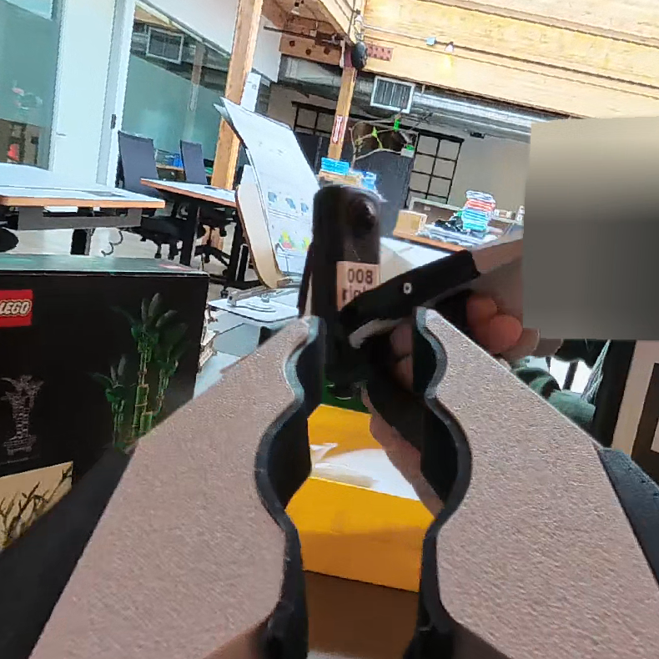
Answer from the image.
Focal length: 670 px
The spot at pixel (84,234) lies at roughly 353.8 centimetres from the camera.
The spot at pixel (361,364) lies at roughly 37.9 centimetres from the camera.
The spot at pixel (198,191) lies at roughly 468.7 centimetres from the camera.
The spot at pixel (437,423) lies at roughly 10.0 centimetres from the camera.
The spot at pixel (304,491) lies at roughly 60.4 centimetres from the camera.
